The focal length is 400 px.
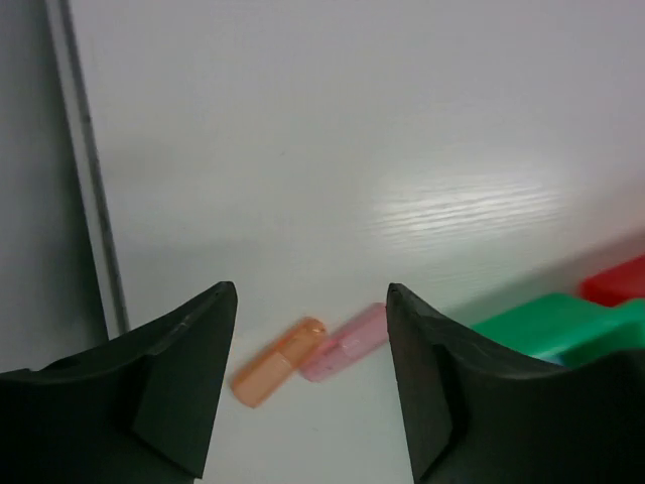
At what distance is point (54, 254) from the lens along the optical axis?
319 millimetres

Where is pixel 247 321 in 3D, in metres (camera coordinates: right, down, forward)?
(-0.061, 0.058, 0.307)

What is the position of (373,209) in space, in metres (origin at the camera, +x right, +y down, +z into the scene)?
(0.037, -0.029, 0.306)

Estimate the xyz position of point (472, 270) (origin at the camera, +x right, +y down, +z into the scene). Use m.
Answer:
(0.118, 0.019, 0.317)

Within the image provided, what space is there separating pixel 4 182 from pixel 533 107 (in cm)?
42.0

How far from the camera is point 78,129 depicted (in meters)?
0.29

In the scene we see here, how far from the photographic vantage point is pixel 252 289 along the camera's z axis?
30.5cm

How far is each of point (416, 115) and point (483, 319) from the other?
172 millimetres

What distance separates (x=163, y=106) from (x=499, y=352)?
0.29 meters

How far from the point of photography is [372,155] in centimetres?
30.2

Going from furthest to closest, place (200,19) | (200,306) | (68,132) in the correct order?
(68,132)
(200,19)
(200,306)

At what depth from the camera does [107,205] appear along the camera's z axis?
292mm

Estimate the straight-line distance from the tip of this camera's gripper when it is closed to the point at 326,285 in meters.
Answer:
0.16

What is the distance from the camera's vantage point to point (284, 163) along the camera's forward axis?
297 mm

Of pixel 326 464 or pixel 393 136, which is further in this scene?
pixel 326 464

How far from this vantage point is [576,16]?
302 millimetres

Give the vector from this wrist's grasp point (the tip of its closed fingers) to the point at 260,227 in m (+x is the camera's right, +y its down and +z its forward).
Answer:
(-0.043, -0.031, 0.151)

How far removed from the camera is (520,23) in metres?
0.30

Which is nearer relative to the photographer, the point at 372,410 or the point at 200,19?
the point at 200,19

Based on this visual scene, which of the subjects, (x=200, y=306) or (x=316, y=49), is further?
(x=316, y=49)

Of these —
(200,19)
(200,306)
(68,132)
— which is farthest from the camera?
(68,132)

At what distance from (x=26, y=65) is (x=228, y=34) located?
0.535ft

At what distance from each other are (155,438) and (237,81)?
0.868 ft

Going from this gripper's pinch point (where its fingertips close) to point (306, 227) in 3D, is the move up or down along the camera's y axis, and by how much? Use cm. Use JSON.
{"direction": "up", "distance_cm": 3.2}

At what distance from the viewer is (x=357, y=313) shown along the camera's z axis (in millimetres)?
313

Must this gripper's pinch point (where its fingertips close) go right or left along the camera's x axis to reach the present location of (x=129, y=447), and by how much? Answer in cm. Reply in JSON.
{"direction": "left", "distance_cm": 3.0}

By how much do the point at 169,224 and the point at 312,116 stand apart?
13.5 cm
